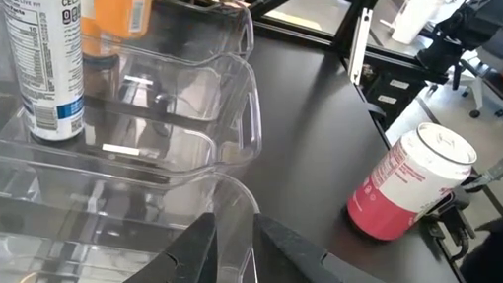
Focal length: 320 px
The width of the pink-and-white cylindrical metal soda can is 2.4 in.
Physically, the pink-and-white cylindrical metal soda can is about 5.0 in in length.
